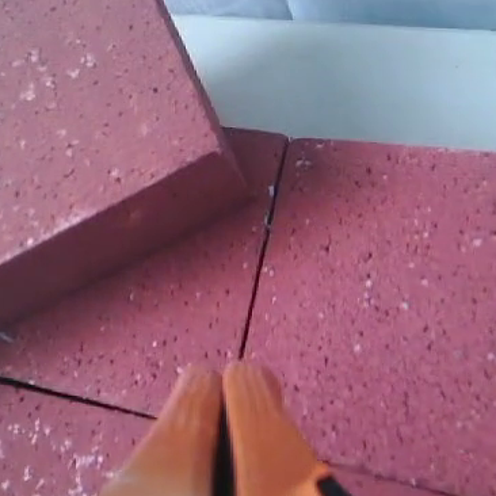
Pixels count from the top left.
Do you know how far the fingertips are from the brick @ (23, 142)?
0.159 m.
